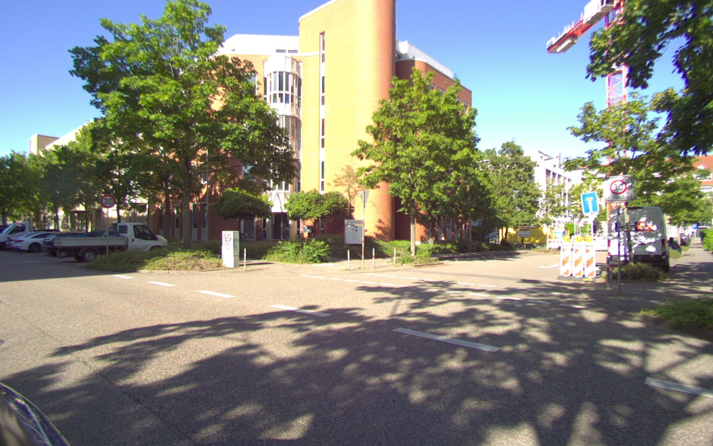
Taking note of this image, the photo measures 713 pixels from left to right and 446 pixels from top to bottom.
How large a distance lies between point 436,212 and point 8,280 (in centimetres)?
2553

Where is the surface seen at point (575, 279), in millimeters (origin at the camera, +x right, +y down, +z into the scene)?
(7753, 1939, 14192)

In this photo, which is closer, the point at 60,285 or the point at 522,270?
the point at 60,285

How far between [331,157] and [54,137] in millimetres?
75636

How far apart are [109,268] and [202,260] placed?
136 inches

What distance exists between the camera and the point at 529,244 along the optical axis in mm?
45227

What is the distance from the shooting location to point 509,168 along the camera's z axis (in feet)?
129

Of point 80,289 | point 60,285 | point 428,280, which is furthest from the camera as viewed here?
point 428,280

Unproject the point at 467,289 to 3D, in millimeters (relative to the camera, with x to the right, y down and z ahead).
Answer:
(2917, 1705, 10421)

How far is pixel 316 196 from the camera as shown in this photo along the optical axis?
25137 millimetres

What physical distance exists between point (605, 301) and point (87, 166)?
36838 millimetres

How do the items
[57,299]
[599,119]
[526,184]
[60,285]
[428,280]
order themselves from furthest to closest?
[526,184] → [599,119] → [428,280] → [60,285] → [57,299]

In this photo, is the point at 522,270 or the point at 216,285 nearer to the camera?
the point at 216,285

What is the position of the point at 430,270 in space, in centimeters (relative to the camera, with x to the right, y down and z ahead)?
(306, 193, 1640)

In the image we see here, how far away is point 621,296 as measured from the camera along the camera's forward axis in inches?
379

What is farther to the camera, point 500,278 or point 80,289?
point 500,278

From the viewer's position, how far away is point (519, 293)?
991cm

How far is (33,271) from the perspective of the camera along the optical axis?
1419 centimetres

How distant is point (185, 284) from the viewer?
1066 cm

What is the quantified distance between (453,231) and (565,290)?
2475 centimetres

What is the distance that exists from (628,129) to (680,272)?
18.4ft

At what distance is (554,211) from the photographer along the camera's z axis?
3882cm

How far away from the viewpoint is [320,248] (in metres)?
19.2
